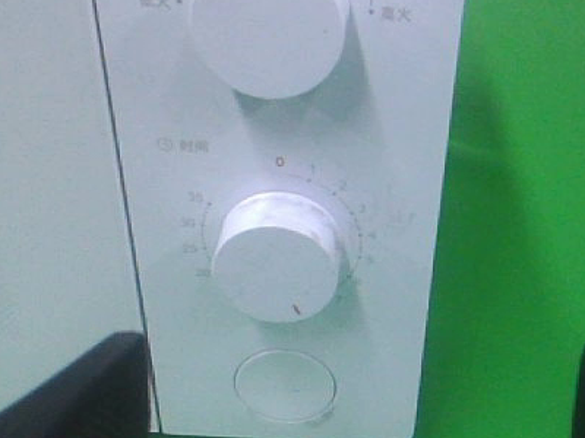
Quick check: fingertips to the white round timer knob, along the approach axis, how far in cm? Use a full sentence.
Looking down the gripper's axis, the fingertips are behind the white round timer knob by 8.4 centimetres.

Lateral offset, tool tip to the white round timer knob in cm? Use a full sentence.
I need to move sideways to line up with the white round timer knob, and the move is 2.4 centimetres left.

